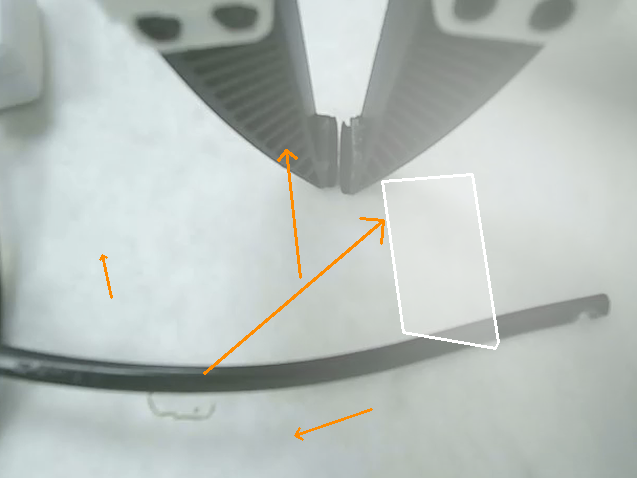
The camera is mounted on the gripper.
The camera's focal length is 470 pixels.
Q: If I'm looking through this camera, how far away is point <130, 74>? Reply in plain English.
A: Maybe 13.6 cm.
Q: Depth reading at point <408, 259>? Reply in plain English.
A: Estimated at 11.2 cm.
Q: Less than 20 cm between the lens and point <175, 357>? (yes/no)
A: yes
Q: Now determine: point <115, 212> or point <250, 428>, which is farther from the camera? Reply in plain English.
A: Point <115, 212>, I'd say.
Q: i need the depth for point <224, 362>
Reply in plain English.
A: That's 9.9 cm.
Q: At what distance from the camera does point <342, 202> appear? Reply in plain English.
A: About 11.8 cm from the camera.
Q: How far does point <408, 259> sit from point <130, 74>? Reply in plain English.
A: I'd say 9.3 cm.
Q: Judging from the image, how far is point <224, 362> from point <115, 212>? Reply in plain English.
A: Just about 4.6 cm.
